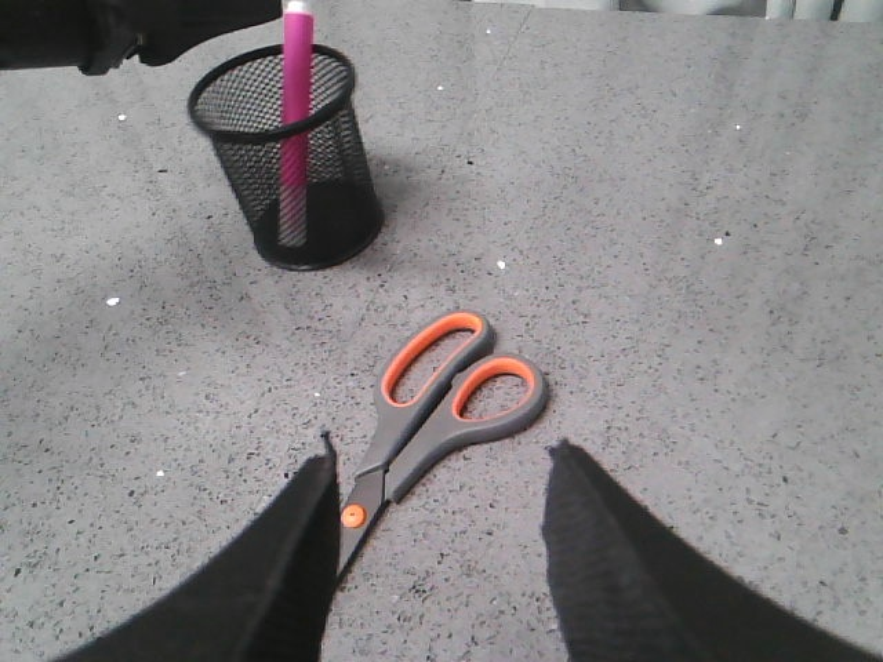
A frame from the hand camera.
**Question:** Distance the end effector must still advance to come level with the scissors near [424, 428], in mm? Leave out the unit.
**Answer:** 176

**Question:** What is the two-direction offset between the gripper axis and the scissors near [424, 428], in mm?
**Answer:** left 8 and down 87

